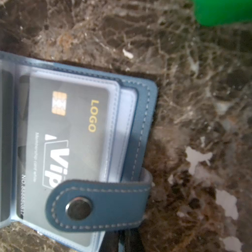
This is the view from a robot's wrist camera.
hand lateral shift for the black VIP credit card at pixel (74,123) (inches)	0.9 to the left
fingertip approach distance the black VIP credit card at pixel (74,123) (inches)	0.8
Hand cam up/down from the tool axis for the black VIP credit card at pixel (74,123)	up
